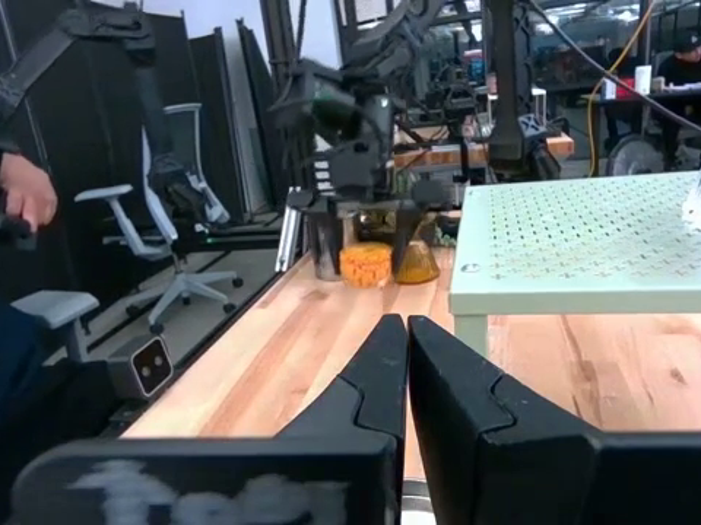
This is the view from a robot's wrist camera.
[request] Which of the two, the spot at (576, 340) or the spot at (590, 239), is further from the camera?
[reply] spot at (576, 340)
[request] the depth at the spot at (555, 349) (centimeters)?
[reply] 43.3
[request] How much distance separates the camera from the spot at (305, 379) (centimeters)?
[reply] 44.3
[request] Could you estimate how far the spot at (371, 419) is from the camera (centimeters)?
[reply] 6.2
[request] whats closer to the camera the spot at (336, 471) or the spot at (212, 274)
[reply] spot at (336, 471)
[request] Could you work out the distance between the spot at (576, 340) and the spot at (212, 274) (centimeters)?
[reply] 251.2
